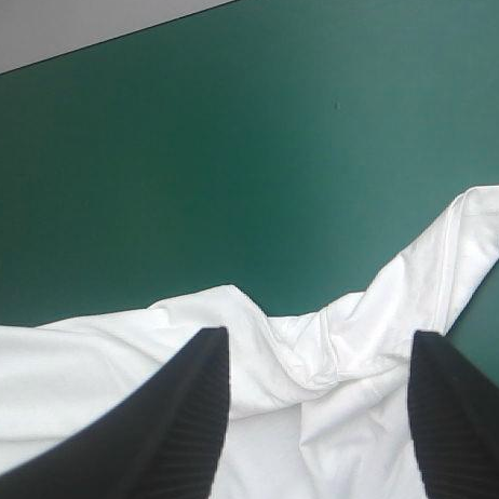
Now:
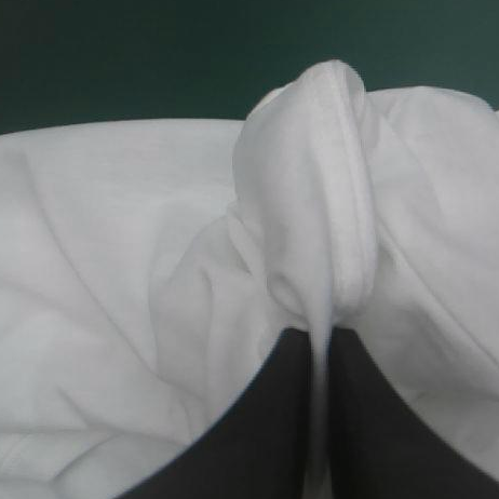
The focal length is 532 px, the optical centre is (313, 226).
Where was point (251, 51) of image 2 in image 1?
[242, 110]
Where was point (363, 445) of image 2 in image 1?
on the gripper
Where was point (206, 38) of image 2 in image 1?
[221, 107]
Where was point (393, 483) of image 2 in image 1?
on the gripper
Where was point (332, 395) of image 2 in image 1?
on the gripper
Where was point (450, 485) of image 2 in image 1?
on the gripper
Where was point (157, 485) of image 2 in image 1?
on the gripper
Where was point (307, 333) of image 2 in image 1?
on the gripper
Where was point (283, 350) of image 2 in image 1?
on the gripper
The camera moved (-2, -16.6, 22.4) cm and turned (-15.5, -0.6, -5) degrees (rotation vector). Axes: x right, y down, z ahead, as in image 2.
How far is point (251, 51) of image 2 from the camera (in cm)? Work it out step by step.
Same point in image 1: (242, 110)
Lens distortion: small
Corrected for the turn = (242, 110) rotated by (15.5, 0.6, 5) degrees = (259, -60)
Parallax in y = -60 − 51 = -111 px
Pixels from centre = -60 − 226 = -286 px
Depth = (focal length × move down − pixels from centre × move ahead) / parallax = (532 × (-16.6) − (-286) × 22.4) / (-111) = (-8831.2 − (-6406.4)) / (-111) = -2424.8 / (-111) = 21.8 cm
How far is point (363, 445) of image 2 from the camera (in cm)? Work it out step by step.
Same point in image 1: it moves with the camera, so can't triangulate
Depth by eye ≈ 7.5 cm
